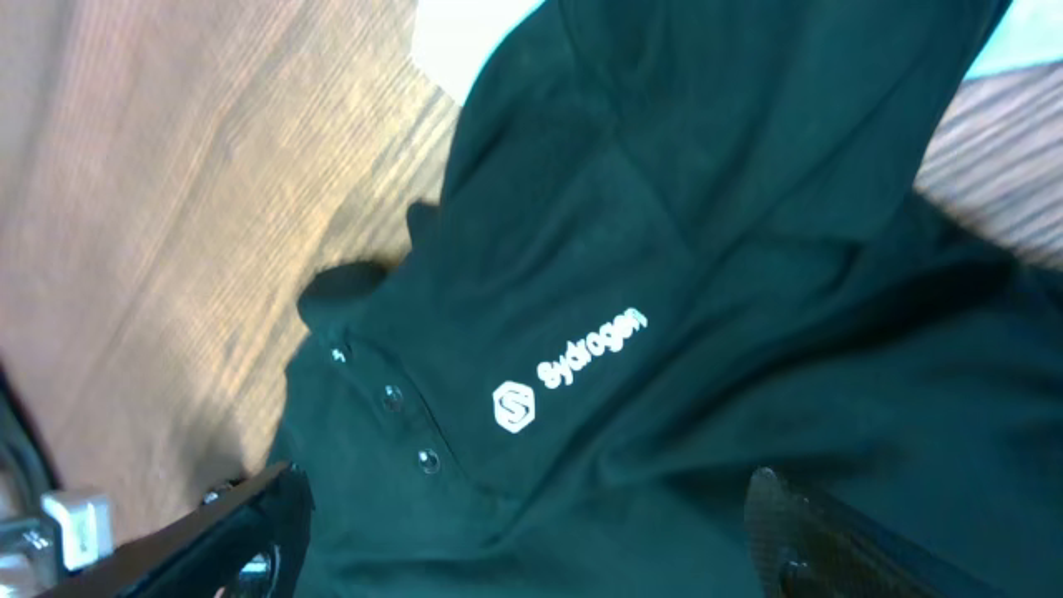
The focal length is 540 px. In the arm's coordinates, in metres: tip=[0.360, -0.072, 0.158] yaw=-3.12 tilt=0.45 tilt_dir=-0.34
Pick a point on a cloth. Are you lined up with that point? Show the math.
Cloth: at (685, 306)
Spot straight below the gripper: (673, 296)
Gap right in the picture: about 0.005 m
Gap up in the picture: about -0.006 m
Picture right, in the arm's axes = (cos(yaw), sin(yaw)) = (cos(-3.12), sin(-3.12)) = (-1.000, -0.022)
Picture up, in the arm's axes = (-sin(yaw), cos(yaw)) = (0.022, -1.000)
Move = gap right * picture right + gap up * picture up = 0.005 * (-1.000, -0.022) + (-0.006) * (0.022, -1.000) = (-0.005, 0.006) m
New position = tip + move = (0.360, -0.072) + (-0.005, 0.006) = (0.355, -0.066) m
Length of the move = sqrt((-0.005)^2 + 0.006^2) = 0.008 m
Lined up (within 0.02 m)? 0.008 < 0.02, so yes
